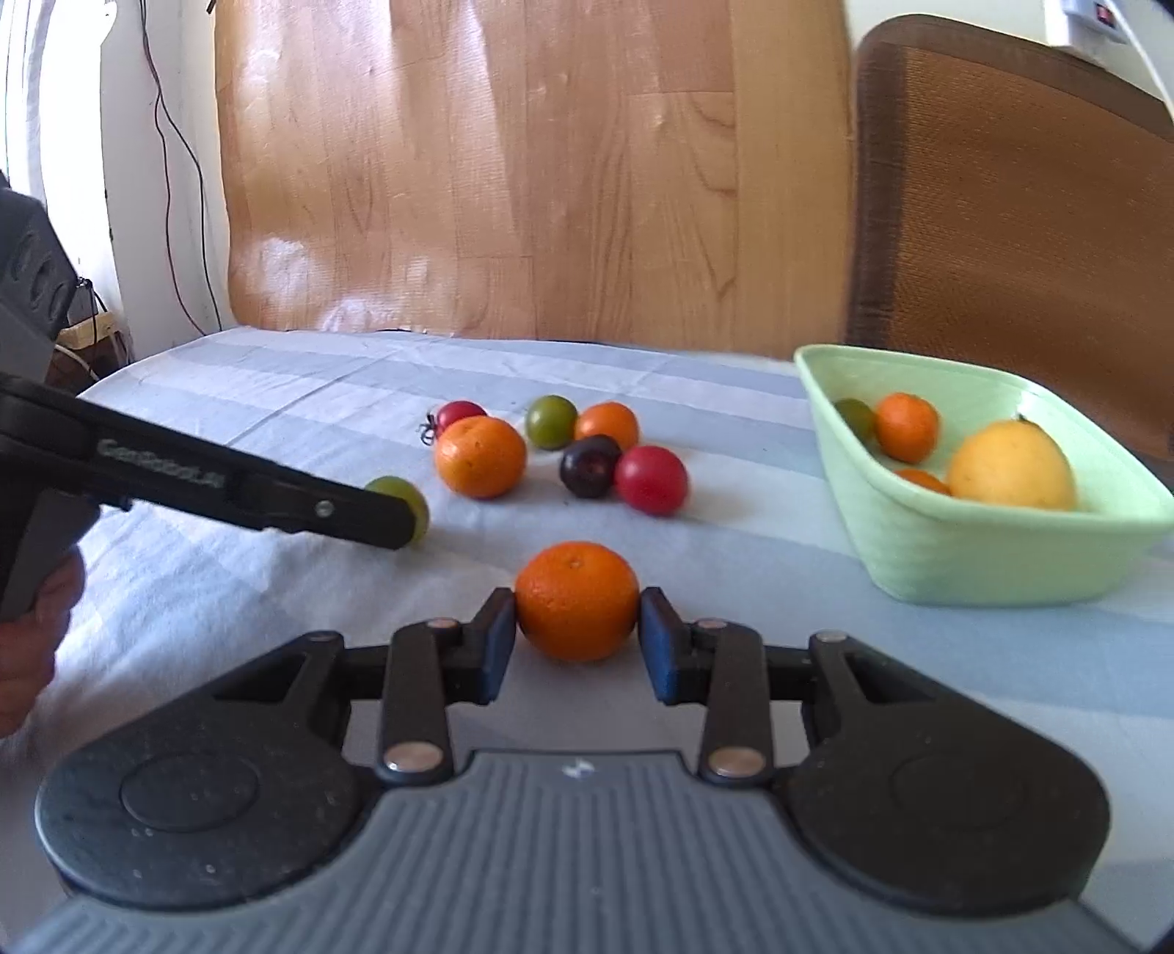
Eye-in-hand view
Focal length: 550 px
Question: With fingers that open to 5.6 centimetres, is the red fruit at 650,475 too wide for the gripper to close around it? Write 1 for yes and 0 for no.
Answer: 0

Question: Toward which side of the frame must the pale green bowl at 923,544 be moved to get to the green fruit at 552,415? Say left or right.
Answer: Left.

Question: Is the green fruit at 552,415 narrower than 1 centimetre or not? Write 1 for yes and 0 for no.
Answer: 0

